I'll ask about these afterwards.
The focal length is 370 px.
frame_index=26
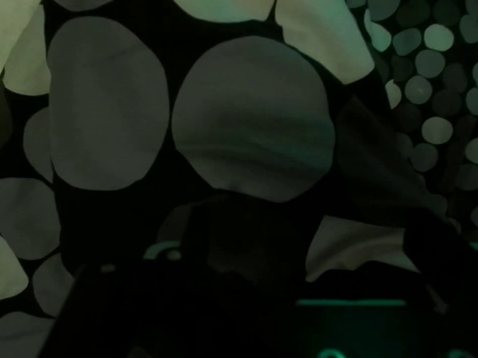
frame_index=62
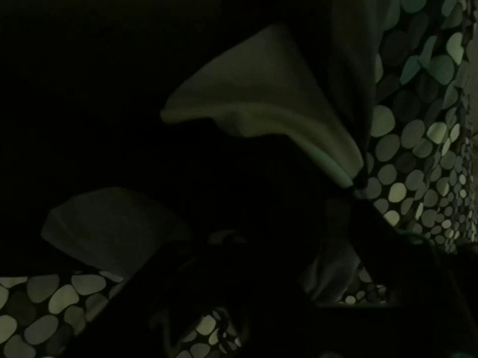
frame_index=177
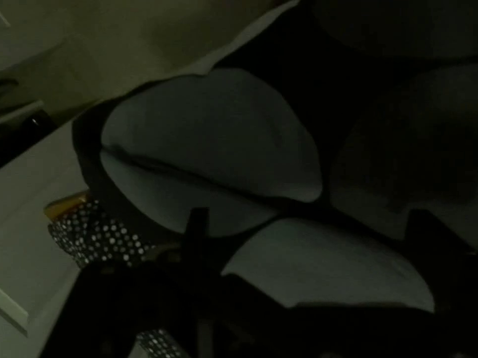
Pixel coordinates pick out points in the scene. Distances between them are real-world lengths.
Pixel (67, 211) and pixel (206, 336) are 27.8 centimetres apart.
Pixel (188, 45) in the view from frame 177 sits 110.6 centimetres from the camera.
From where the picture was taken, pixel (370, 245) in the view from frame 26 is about 27.5 centimetres away.
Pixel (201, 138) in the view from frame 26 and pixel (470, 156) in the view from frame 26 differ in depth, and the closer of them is pixel (201, 138) in the view from frame 26.
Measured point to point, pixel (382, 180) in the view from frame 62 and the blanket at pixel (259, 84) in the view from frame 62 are 25.1 centimetres apart.
